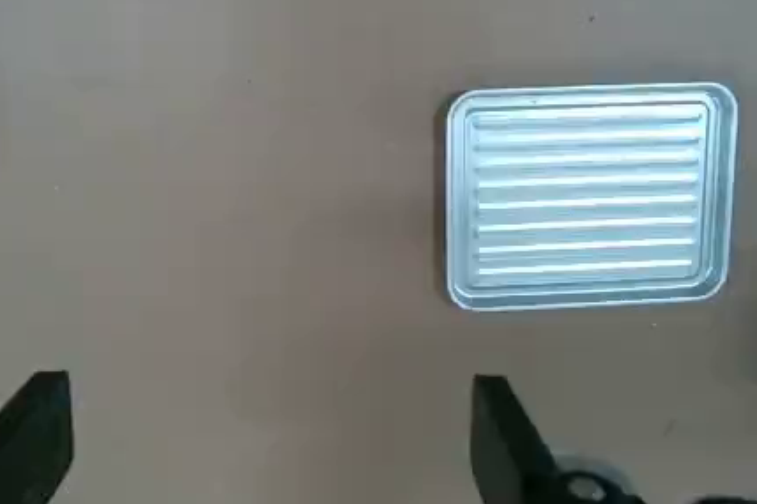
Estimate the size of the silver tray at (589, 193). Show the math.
Real size ≈ 25.9 cm
Edges: (445, 201), (732, 192)
Apparent size = √((732 − 445)² + (201 − 192)²) = 287 px
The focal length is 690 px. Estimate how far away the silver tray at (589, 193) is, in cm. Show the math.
Depth = focal length × real size ÷ apparent size = 690 × 25.9 ÷ 287 = 62.3 cm
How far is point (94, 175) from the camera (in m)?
0.599
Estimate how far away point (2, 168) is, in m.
0.595
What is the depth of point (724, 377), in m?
0.646
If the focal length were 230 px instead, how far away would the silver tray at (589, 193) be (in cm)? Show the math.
Depth = focal length × real size ÷ apparent size = 230 × 25.9 ÷ 287 = 20.8 cm
